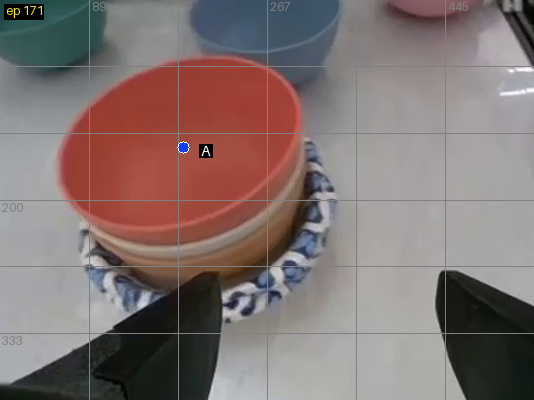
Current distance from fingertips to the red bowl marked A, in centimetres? About 27.8cm.
